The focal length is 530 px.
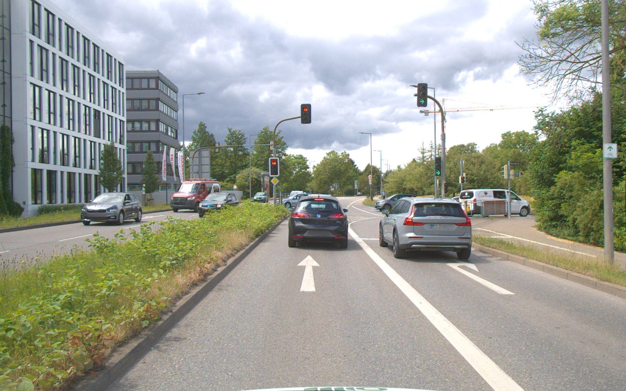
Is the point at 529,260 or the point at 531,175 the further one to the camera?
the point at 531,175

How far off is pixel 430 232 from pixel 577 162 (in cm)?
1110

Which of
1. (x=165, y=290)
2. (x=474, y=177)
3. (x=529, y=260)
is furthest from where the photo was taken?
(x=474, y=177)

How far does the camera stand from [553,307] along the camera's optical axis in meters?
7.39

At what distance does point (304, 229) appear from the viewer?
14.4 m

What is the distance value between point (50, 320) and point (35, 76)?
48.2m

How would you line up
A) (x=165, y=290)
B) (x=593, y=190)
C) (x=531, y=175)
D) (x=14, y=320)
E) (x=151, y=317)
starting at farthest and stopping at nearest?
(x=531, y=175) > (x=593, y=190) > (x=165, y=290) > (x=151, y=317) > (x=14, y=320)

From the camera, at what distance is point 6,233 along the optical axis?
19595 mm

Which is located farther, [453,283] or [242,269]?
[242,269]

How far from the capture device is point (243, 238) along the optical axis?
14.3 meters

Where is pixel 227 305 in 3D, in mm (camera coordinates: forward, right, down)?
(7325, -1263, 1506)

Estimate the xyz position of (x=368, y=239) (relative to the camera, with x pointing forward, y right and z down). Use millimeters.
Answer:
(18569, 1796, 1585)

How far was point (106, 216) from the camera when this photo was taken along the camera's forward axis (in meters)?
24.2

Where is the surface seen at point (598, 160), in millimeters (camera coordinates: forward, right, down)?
(19788, 10528, -1148)

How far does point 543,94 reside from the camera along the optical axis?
17127 mm

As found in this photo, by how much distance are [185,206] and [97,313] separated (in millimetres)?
34432

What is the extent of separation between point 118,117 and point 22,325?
66765mm

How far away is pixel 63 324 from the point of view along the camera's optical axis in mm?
4704

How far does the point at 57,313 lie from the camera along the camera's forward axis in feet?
15.3

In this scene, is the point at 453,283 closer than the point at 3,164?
Yes

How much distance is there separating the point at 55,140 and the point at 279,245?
41.5 m

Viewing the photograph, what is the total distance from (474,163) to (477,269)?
5241 cm

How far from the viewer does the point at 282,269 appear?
10.9 metres
